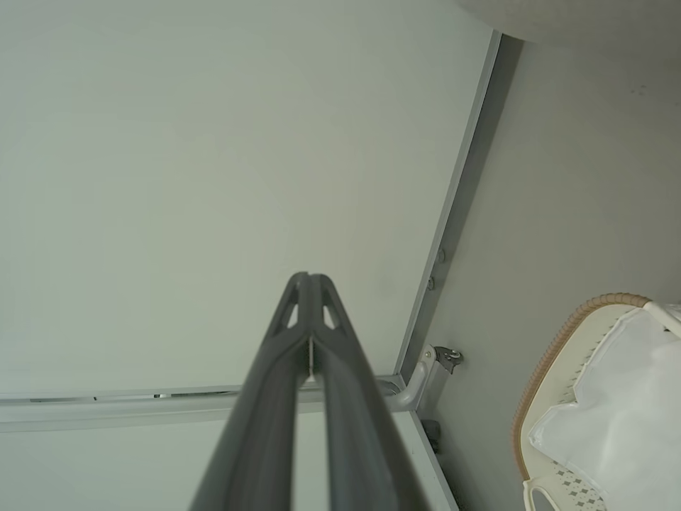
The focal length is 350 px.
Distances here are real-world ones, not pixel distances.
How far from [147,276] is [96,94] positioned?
373 millimetres

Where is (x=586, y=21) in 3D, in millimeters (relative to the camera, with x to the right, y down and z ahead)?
(178, -170, 264)

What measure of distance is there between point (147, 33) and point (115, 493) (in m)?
0.86

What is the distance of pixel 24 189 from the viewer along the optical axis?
22.52 inches

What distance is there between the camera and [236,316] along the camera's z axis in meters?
0.83

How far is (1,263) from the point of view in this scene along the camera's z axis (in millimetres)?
634

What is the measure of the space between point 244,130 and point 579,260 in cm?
59.0

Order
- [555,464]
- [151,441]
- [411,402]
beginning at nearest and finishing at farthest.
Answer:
[555,464]
[151,441]
[411,402]

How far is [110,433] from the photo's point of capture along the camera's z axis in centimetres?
73.9

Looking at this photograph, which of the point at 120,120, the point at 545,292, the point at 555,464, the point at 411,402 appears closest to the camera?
the point at 555,464

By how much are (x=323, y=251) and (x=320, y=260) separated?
0.03 m

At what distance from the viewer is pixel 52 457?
0.67 m

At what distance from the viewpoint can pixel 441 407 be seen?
94.9 cm

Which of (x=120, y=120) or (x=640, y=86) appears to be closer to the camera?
(x=640, y=86)

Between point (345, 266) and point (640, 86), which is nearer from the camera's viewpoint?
point (640, 86)

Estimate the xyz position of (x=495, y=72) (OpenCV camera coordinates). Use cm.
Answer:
(28.1, -33.4, 66.0)

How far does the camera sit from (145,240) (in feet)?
2.23

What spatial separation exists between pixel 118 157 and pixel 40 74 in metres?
0.17

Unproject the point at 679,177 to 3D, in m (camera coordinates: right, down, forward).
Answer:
(0.396, -0.091, 0.436)

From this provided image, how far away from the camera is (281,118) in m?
0.62

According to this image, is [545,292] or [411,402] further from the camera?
[411,402]

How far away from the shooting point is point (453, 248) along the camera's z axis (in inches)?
35.52

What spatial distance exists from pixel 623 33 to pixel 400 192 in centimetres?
49.0
